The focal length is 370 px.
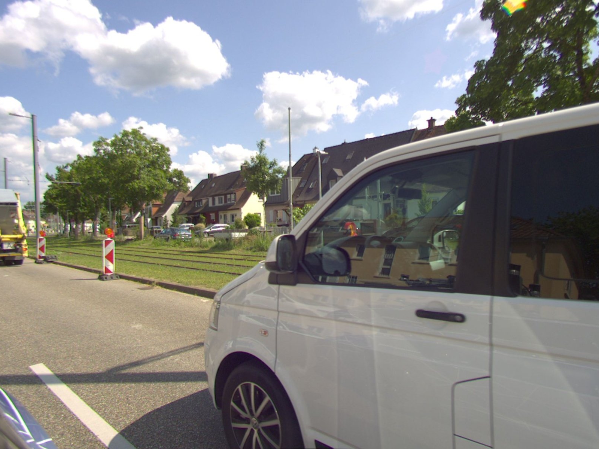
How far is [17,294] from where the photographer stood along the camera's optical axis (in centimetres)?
912

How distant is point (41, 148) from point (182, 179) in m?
14.2

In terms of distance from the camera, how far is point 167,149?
126 ft

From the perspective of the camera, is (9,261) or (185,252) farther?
(185,252)

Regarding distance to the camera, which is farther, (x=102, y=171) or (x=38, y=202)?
(x=102, y=171)

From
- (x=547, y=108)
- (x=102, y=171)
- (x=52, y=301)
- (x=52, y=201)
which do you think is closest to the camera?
(x=547, y=108)

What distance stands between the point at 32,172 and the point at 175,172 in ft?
49.3

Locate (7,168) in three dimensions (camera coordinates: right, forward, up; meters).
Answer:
(-34.69, 45.29, 6.40)

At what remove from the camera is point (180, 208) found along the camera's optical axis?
67.0 metres

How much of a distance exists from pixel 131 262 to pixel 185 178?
22.5 metres

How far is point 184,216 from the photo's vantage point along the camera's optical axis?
62.4 m

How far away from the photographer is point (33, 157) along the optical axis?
24.2 m

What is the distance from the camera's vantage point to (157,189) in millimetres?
35213

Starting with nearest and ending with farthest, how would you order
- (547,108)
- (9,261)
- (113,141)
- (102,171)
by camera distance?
1. (547,108)
2. (9,261)
3. (113,141)
4. (102,171)

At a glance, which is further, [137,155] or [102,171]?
[102,171]

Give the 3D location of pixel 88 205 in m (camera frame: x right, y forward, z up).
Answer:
(-31.52, 56.81, 2.75)

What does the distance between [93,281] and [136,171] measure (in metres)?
26.6

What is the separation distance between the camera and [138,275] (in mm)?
11630

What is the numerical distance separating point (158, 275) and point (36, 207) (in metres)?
18.2

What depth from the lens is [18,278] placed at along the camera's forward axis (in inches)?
492

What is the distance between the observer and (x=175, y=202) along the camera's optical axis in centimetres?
7225

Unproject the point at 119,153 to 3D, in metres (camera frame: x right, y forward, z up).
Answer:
(-16.72, 35.17, 6.43)

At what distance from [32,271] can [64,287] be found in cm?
623
